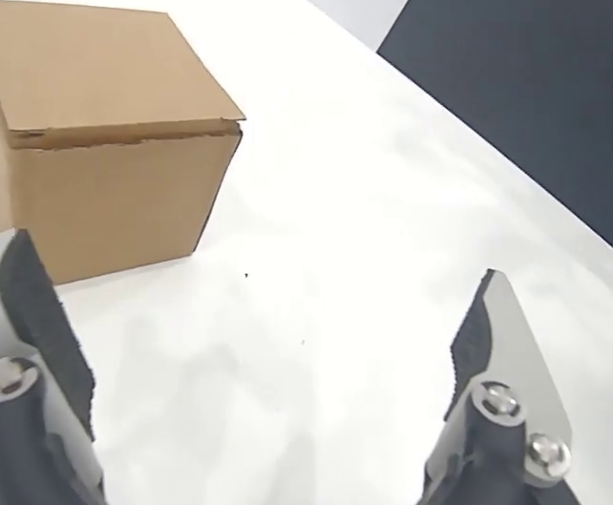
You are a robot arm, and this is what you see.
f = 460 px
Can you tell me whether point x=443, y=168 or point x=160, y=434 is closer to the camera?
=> point x=160, y=434
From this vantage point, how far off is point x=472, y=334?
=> approximately 109 mm
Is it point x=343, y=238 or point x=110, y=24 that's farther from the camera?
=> point x=343, y=238
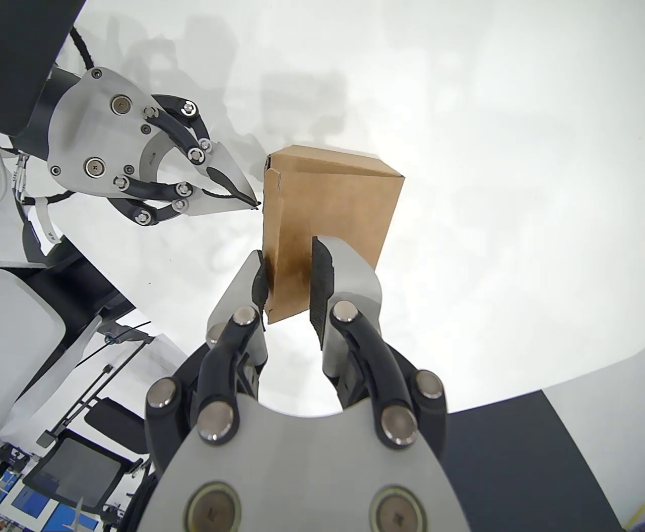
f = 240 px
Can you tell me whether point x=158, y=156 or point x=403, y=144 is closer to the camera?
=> point x=158, y=156
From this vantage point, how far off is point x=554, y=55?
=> approximately 155 mm
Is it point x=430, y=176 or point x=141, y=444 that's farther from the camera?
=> point x=141, y=444
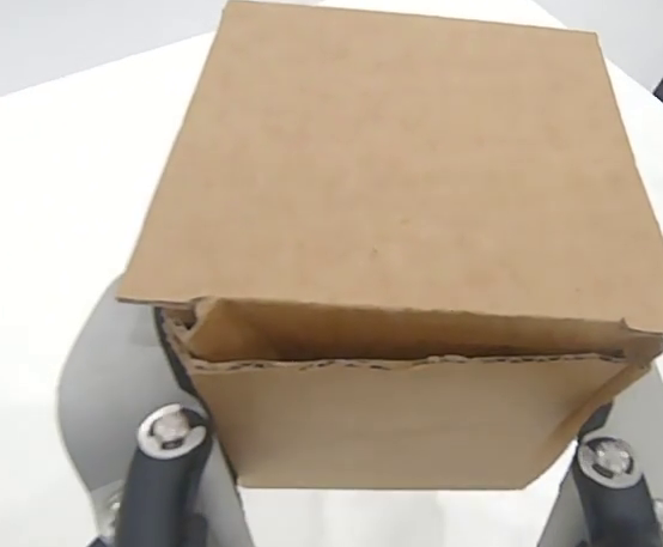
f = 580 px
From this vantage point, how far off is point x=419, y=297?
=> approximately 80 mm
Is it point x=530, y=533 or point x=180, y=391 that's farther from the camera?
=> point x=530, y=533
